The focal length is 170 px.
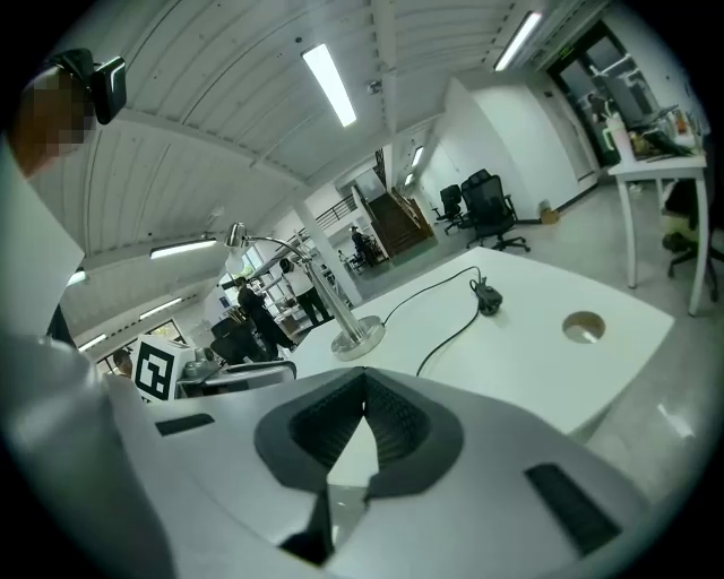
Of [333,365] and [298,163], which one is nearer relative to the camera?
[333,365]

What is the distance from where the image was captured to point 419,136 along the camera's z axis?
132.47 inches

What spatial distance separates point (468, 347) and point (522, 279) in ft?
0.633

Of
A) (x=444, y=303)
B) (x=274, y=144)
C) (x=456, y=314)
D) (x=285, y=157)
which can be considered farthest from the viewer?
(x=285, y=157)

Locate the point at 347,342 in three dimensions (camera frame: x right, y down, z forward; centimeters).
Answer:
(-4.2, 14.1, 41.4)

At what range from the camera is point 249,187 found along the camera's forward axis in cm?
229.5

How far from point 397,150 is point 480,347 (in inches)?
188.85

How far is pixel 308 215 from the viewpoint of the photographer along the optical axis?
3.436 metres

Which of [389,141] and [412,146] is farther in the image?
[412,146]

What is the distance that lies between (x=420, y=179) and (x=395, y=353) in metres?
6.408

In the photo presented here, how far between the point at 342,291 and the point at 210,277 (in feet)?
12.282

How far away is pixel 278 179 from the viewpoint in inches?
102.73

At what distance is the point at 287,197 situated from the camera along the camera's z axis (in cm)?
332.9

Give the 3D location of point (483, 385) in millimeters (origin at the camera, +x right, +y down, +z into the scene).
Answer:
(143, 120, 163)

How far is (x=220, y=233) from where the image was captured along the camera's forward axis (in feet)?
9.305

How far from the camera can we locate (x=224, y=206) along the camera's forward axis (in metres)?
2.279

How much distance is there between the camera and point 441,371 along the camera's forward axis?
220 mm

